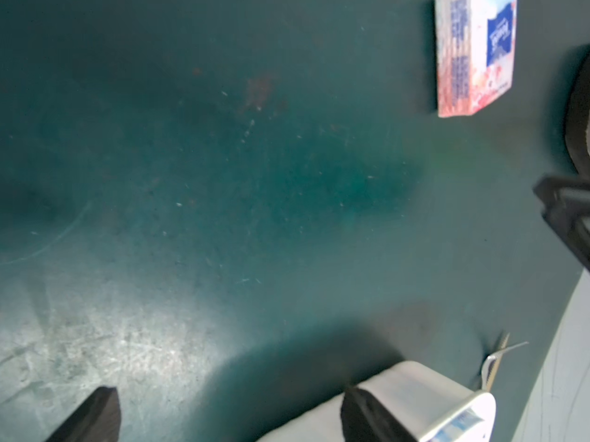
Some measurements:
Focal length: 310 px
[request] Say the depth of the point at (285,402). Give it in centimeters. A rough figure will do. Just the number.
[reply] 23
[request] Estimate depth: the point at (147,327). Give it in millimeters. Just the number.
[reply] 146
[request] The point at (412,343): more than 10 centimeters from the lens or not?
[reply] Yes.
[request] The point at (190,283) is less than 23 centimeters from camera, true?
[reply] Yes.
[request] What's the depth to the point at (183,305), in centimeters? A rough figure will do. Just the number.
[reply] 16
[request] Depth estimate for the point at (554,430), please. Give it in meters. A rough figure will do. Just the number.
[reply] 0.62
